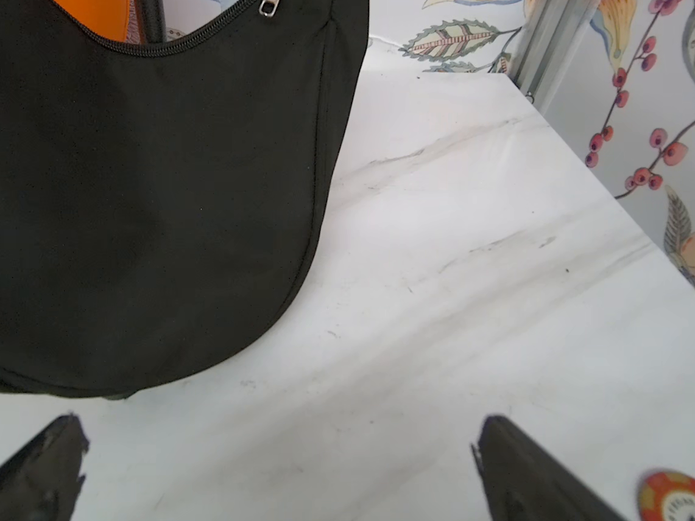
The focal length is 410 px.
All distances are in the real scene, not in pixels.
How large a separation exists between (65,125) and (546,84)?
47.3cm

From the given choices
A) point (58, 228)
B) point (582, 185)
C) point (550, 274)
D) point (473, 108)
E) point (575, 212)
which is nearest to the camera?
point (58, 228)

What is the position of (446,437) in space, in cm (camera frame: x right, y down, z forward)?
(4.0, 7.0, 19.7)

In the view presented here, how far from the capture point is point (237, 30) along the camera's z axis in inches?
7.76

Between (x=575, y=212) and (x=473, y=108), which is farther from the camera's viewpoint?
(x=473, y=108)

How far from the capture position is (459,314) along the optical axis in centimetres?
24.0

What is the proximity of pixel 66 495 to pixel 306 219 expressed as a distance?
145 mm

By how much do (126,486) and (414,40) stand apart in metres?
0.46

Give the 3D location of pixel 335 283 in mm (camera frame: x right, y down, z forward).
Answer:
(-9, 11, 239)

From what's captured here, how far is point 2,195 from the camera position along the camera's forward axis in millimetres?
111

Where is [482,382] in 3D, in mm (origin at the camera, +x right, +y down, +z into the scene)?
(61, 53, 217)

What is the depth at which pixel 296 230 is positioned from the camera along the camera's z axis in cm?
20.5

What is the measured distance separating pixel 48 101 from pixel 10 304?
69mm

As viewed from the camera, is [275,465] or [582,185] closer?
[275,465]

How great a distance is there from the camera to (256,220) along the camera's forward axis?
7.68 inches

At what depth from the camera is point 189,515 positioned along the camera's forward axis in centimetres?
15.9

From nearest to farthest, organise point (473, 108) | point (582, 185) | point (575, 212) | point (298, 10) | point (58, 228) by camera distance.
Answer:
1. point (58, 228)
2. point (298, 10)
3. point (575, 212)
4. point (582, 185)
5. point (473, 108)

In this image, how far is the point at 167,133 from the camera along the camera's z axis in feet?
0.59

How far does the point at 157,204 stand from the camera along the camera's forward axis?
17.0 centimetres

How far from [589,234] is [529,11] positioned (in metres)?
0.28

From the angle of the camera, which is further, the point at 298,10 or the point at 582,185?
the point at 582,185

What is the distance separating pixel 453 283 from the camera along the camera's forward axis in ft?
0.83
